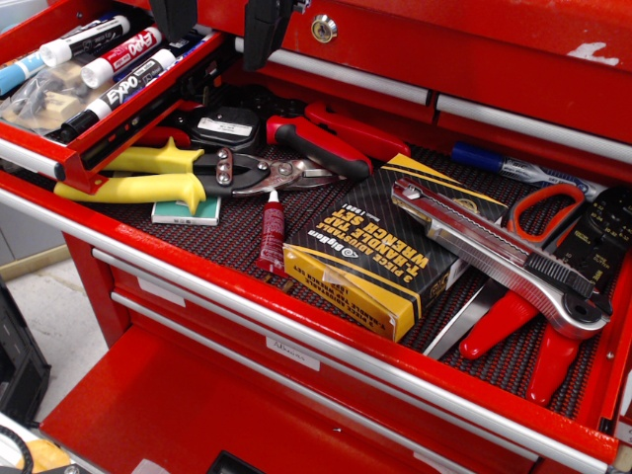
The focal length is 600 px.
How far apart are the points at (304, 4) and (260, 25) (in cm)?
2.4
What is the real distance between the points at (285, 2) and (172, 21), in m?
0.08
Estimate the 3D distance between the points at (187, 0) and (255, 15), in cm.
6.7
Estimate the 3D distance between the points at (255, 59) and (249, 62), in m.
0.005
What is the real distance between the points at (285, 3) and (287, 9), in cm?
0.3
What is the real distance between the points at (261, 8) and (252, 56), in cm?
3.1
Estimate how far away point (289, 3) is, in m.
0.29
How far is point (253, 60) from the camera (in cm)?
31.4
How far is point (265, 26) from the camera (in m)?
0.29
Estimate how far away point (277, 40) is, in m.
0.33
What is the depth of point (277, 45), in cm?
32.8
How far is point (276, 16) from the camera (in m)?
0.29
